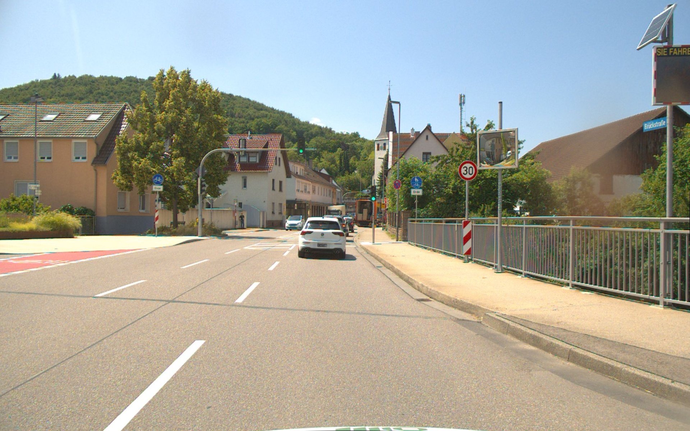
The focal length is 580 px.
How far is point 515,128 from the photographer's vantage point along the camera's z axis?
45.2ft

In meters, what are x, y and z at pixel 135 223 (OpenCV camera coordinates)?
(-16.68, 0.87, 44.92)

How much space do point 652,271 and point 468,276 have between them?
15.2 m

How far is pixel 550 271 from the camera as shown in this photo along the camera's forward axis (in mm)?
11746

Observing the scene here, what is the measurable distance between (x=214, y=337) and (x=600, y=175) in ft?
139

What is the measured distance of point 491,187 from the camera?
33.7 metres

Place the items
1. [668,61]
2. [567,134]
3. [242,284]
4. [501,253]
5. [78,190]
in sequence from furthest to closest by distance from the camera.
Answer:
[567,134]
[78,190]
[501,253]
[242,284]
[668,61]

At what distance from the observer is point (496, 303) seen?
9142 millimetres

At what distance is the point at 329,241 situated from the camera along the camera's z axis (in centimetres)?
2050

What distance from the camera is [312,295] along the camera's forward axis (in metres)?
11.0

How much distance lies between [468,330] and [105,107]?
144 feet

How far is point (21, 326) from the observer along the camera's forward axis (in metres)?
7.70

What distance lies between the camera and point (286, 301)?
33.2 feet

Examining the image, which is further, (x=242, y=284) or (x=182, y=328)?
(x=242, y=284)

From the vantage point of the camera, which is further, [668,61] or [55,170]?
[55,170]

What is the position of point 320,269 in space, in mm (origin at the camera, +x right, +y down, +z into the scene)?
(-851, 1557, 16361)

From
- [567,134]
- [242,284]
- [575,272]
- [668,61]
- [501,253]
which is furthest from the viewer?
[567,134]

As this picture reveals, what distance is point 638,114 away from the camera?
159ft

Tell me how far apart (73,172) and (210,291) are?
1390 inches

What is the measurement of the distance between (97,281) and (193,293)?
3.14 meters

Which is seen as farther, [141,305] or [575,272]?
[575,272]

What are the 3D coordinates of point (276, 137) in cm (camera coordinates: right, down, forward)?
(-977, -940, 7690)

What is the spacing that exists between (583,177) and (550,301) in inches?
1154
